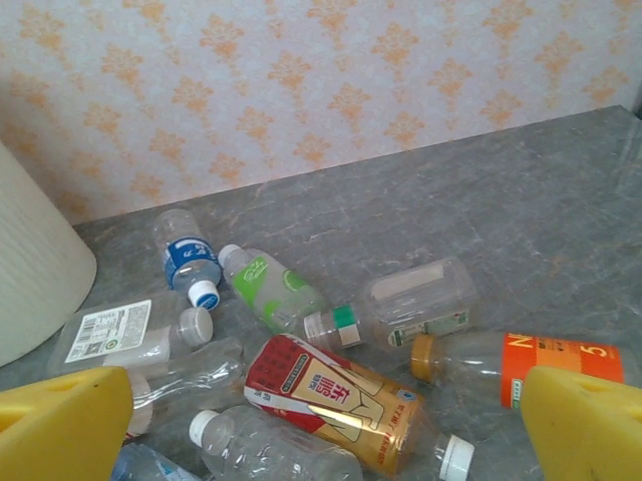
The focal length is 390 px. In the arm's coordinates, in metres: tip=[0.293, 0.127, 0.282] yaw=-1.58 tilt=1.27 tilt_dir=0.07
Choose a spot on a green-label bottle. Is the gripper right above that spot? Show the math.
Green-label bottle: pixel (269, 286)
Going straight down, the gripper lands: below the picture
Gap right in the picture ≈ -0.112 m
Gap up in the picture ≈ 0.212 m
Picture right, in the arm's axes = (cos(yaw), sin(yaw)) = (cos(-1.58), sin(-1.58)) = (-0.009, -1.000)
Picture up, in the arm's axes = (-sin(yaw), cos(yaw)) = (1.000, -0.009)
Move = gap right × picture right + gap up × picture up = -0.112 × (-0.009, -1.000) + 0.212 × (1.000, -0.009) = (0.213, 0.110) m
Target = tip + move = (0.293, 0.127) + (0.213, 0.110) = (0.506, 0.237) m
Distance to move = √(0.213² + 0.110²) = 0.240 m
Lined up (within 0.02 m)? 0.240 ≥ 0.02, so no
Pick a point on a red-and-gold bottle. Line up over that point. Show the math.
Red-and-gold bottle: pixel (336, 401)
Going straight down, the gripper lands: below the picture
Gap right in the picture ≈ -0.044 m
Gap up in the picture ≈ 0.085 m
Picture right, in the arm's axes = (cos(yaw), sin(yaw)) = (cos(-1.58), sin(-1.58)) = (-0.009, -1.000)
Picture up, in the arm's axes = (-sin(yaw), cos(yaw)) = (1.000, -0.009)
Move = gap right × picture right + gap up × picture up = -0.044 × (-0.009, -1.000) + 0.085 × (1.000, -0.009) = (0.085, 0.043) m
Target = tip + move = (0.293, 0.127) + (0.085, 0.043) = (0.378, 0.170) m
Distance to move = √(0.085² + 0.043²) = 0.095 m
Lined up to begin with (within 0.02 m)? 0.095 ≥ 0.02, so no
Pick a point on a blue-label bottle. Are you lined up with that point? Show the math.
Blue-label bottle: pixel (188, 263)
Going straight down, the gripper lands: below the picture
Gap right in the picture ≈ -0.215 m
Gap up in the picture ≈ 0.263 m
Picture right, in the arm's axes = (cos(yaw), sin(yaw)) = (cos(-1.58), sin(-1.58)) = (-0.009, -1.000)
Picture up, in the arm's axes = (-sin(yaw), cos(yaw)) = (1.000, -0.009)
Move = gap right × picture right + gap up × picture up = -0.215 × (-0.009, -1.000) + 0.263 × (1.000, -0.009) = (0.265, 0.213) m
Target = tip + move = (0.293, 0.127) + (0.265, 0.213) = (0.558, 0.340) m
Distance to move = √(0.265² + 0.213²) = 0.340 m
Lined up (within 0.02 m)? 0.340 ≥ 0.02, so no
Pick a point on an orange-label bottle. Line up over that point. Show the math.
Orange-label bottle: pixel (522, 362)
Going straight down, the gripper lands: below the picture
Gap right in the picture ≈ 0.096 m
Gap up in the picture ≈ 0.102 m
Picture right, in the arm's axes = (cos(yaw), sin(yaw)) = (cos(-1.58), sin(-1.58)) = (-0.009, -1.000)
Picture up, in the arm's axes = (-sin(yaw), cos(yaw)) = (1.000, -0.009)
Move = gap right × picture right + gap up × picture up = 0.096 × (-0.009, -1.000) + 0.102 × (1.000, -0.009) = (0.101, -0.097) m
Target = tip + move = (0.293, 0.127) + (0.101, -0.097) = (0.394, 0.030) m
Distance to move = √(0.101² + (-0.097)²) = 0.140 m
Lined up to begin with (within 0.02 m)? 0.140 ≥ 0.02, so no
